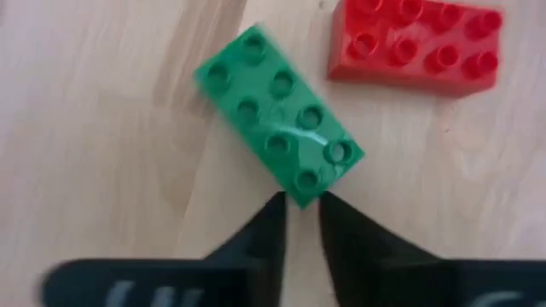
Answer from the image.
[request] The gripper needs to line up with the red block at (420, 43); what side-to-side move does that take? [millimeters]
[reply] Approximately 46 millimeters to the right.
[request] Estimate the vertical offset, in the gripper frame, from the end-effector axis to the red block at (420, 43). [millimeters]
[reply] Shift 59 millimeters up.
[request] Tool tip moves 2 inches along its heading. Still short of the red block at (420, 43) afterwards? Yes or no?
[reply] No
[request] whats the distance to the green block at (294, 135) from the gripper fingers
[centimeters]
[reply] Estimated at 2.7 centimeters.
